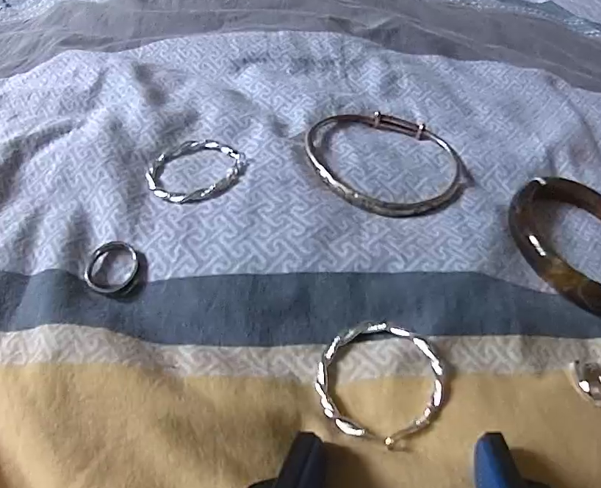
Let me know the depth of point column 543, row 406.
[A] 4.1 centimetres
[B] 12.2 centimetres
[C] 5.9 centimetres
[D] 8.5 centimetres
B
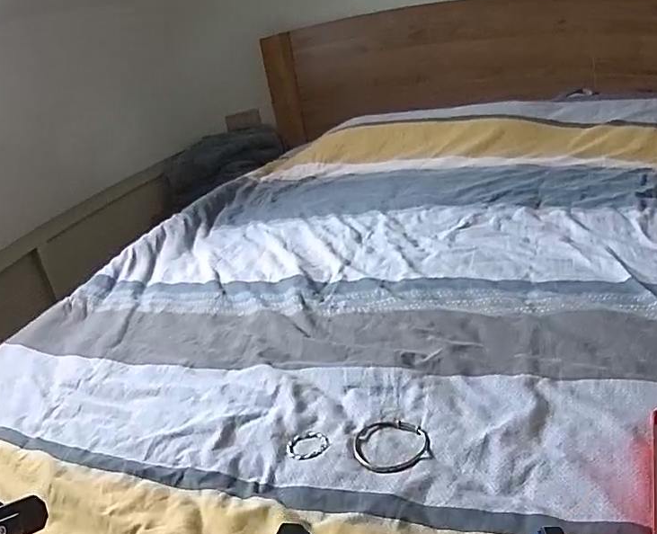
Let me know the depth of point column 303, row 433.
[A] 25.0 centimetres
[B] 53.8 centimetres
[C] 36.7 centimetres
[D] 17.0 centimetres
B
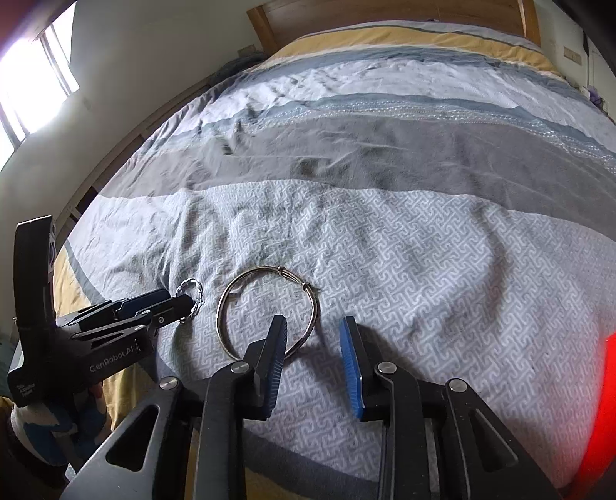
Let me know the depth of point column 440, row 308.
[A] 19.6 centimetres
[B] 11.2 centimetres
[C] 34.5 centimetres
B
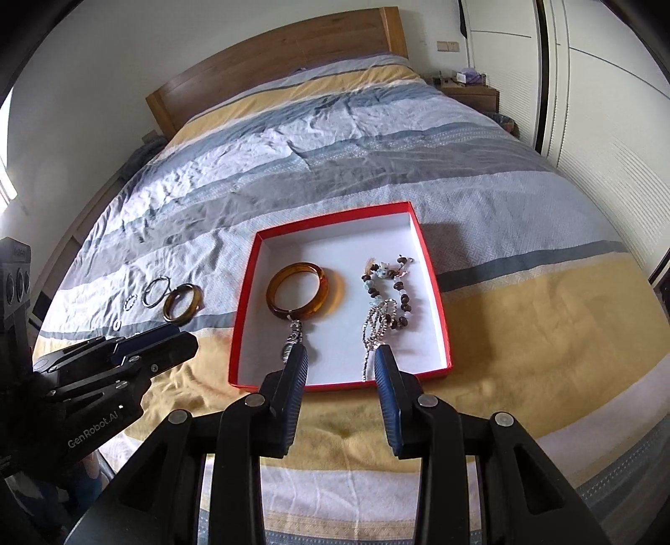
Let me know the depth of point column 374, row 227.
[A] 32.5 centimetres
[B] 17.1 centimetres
A
